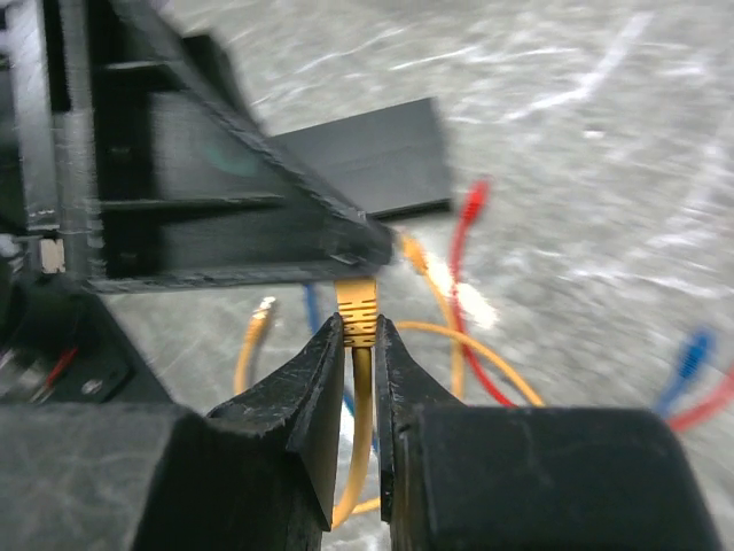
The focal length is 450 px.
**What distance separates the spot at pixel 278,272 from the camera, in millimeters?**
Around 132 millimeters.

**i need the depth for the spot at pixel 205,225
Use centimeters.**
Around 13.3 centimeters.

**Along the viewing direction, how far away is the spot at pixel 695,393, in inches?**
Around 11.9 inches.

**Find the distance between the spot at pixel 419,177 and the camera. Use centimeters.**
Around 37.4 centimeters.

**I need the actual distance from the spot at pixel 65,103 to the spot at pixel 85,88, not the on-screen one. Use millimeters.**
Around 15 millimeters.

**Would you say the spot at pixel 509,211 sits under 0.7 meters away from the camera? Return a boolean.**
True

